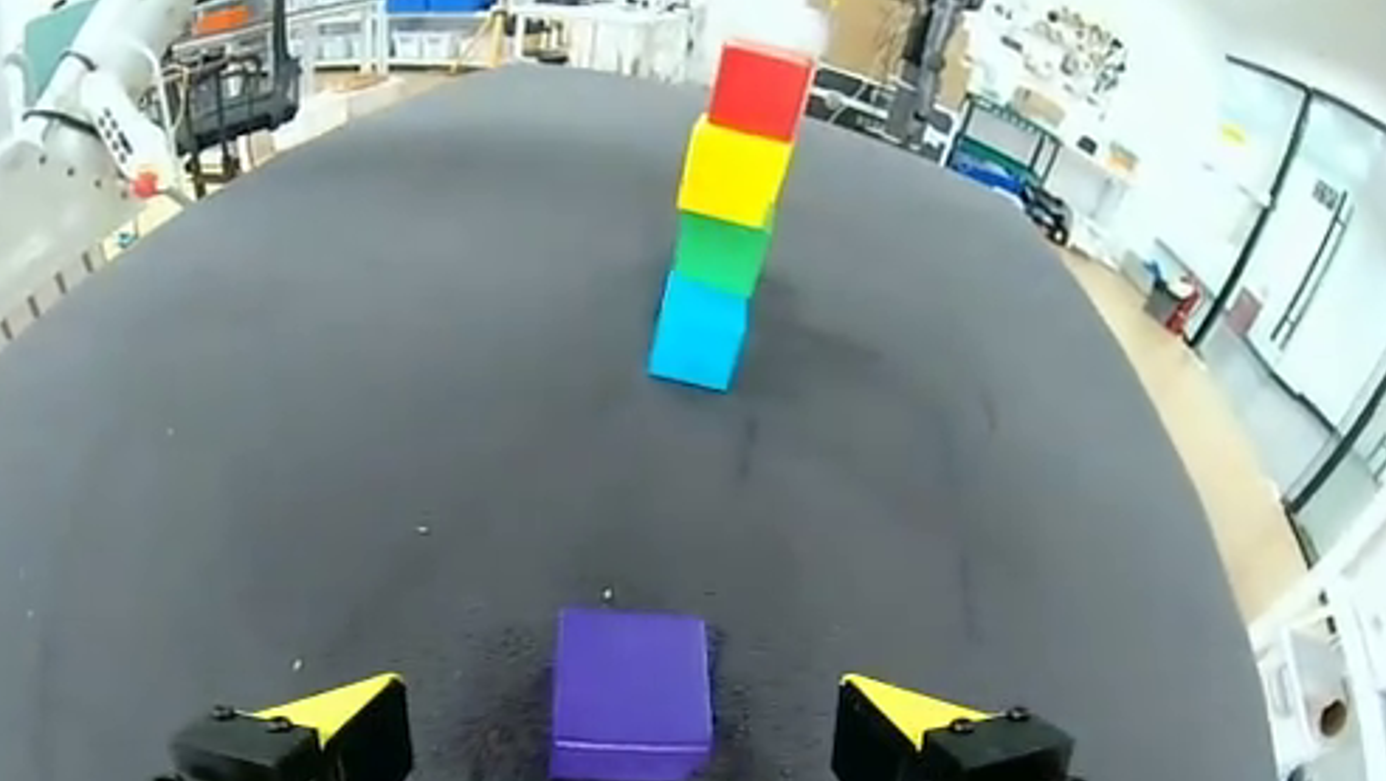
**Question:** i wonder if the blue cube at pixel (702, 320) is wider than 2 cm
Answer yes or no.
**Answer:** yes

